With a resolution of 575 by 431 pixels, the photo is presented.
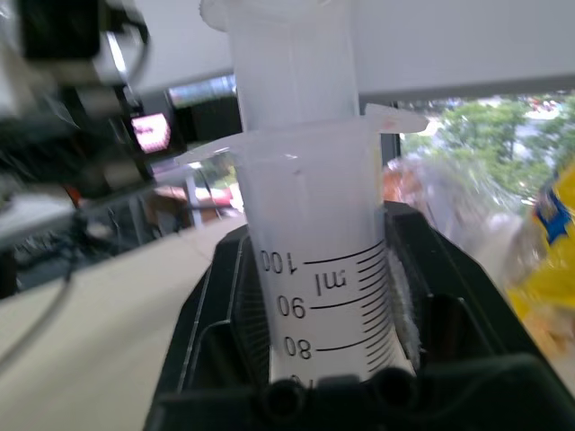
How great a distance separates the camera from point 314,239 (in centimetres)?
7.6

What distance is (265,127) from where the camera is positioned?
0.08m

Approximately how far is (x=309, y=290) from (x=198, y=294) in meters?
0.02

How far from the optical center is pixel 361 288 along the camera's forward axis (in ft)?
0.26

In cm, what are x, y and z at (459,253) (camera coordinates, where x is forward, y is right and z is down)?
(6.9, 3.5, 0.8)

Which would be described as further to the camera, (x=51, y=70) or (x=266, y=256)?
(x=51, y=70)

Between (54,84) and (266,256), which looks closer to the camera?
(266,256)

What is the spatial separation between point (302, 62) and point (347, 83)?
1.1cm

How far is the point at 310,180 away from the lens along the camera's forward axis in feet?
0.24

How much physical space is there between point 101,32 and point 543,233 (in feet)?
1.07

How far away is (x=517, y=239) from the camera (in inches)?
11.31

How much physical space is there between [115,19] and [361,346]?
0.20 meters

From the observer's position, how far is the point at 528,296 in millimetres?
275

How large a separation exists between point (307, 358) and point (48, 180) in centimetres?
14.9

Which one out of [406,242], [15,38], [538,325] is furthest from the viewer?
[538,325]

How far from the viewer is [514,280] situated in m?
0.28

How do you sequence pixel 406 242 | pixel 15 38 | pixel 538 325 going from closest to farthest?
pixel 406 242 < pixel 15 38 < pixel 538 325

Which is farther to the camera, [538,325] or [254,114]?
[538,325]

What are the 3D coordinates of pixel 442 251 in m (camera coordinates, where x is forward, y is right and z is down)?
(0.070, 0.032, 0.007)

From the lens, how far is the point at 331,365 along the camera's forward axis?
84mm

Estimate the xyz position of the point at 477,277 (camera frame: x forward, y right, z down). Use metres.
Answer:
(0.065, 0.036, 0.011)

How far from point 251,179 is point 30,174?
139 millimetres

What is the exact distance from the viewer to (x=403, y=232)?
0.08 m
